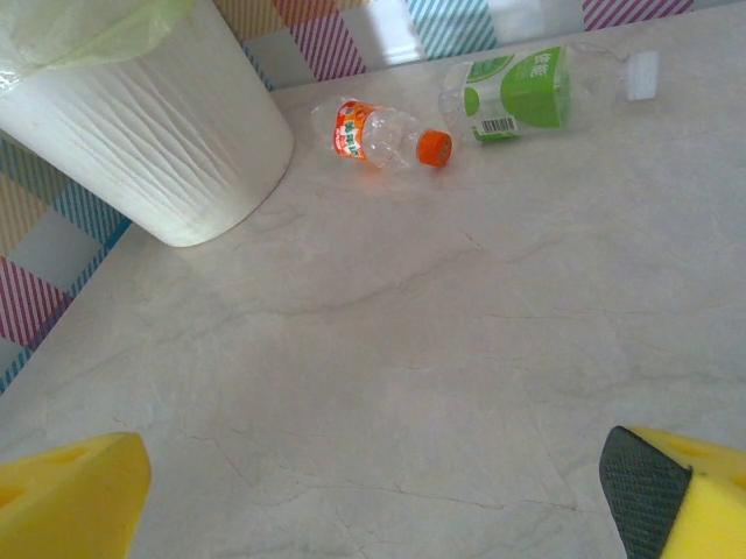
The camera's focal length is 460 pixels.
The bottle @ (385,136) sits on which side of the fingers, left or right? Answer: right
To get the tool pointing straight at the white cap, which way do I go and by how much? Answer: 195 millimetres to the right / 68 millimetres up
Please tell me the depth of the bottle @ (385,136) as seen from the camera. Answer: approx. 415 millimetres
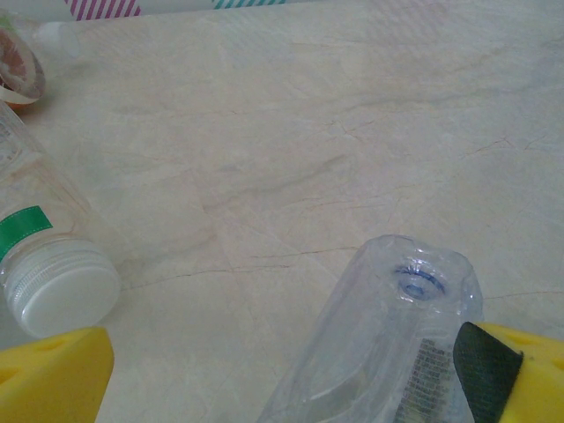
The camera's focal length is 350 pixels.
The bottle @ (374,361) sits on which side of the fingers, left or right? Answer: right
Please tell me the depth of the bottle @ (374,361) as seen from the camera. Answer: approx. 142 millimetres
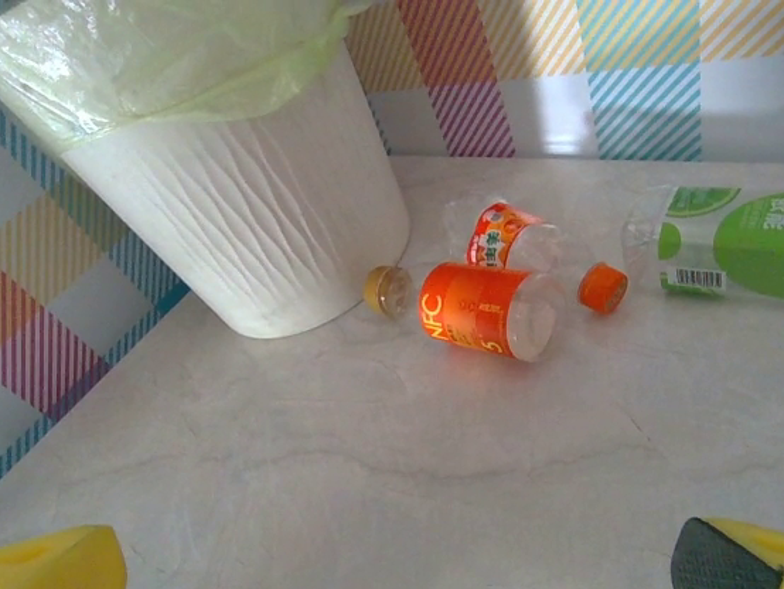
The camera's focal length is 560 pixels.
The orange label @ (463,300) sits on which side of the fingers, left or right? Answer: right
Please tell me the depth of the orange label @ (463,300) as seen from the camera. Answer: approx. 368 millimetres
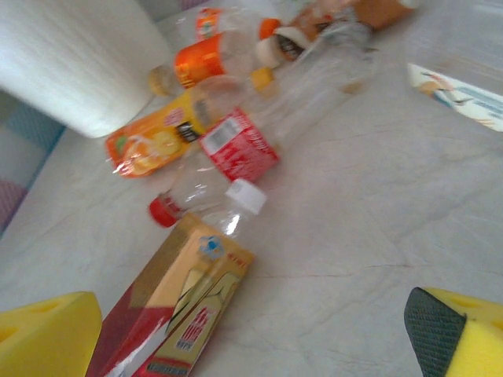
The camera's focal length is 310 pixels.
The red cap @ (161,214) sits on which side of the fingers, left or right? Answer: left
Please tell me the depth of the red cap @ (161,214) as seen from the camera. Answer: approx. 284 millimetres
